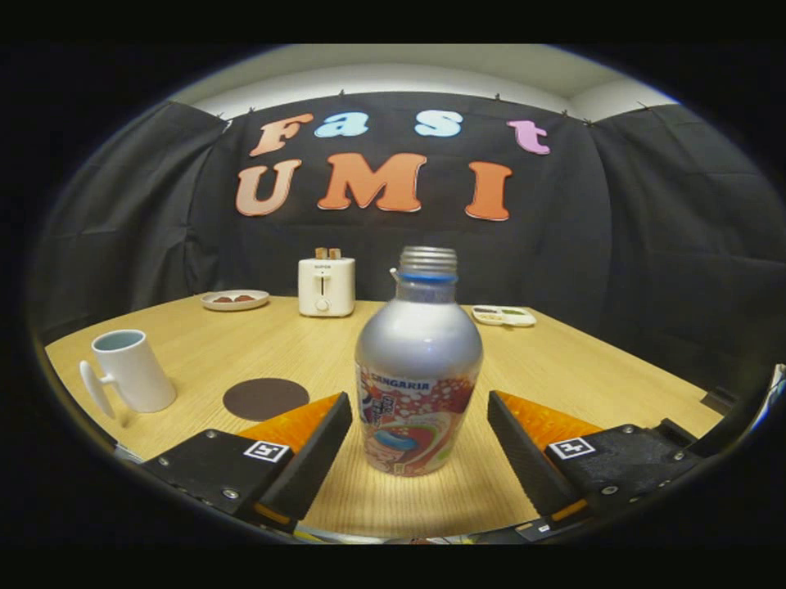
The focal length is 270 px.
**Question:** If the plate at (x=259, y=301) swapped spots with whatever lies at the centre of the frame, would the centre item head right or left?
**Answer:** left

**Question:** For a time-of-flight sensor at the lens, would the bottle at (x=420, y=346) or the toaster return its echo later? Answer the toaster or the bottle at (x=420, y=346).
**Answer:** the toaster

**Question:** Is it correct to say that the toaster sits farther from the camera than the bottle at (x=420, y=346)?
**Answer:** yes

